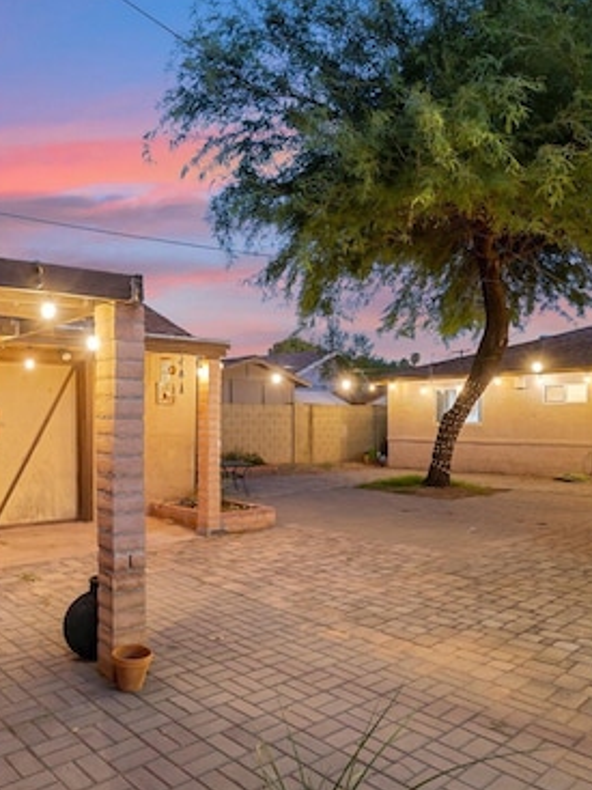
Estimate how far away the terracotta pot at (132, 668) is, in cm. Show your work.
Edge pixels: (132, 643), (132, 693)
Actual span: about 31.3 cm
Span in the image = 693 - 643 = 50 px
Focal length: about 610 px
Distance from the camera = focal length * actual span / span in the image = 610 * 31.3 / 50 = 381.9 cm
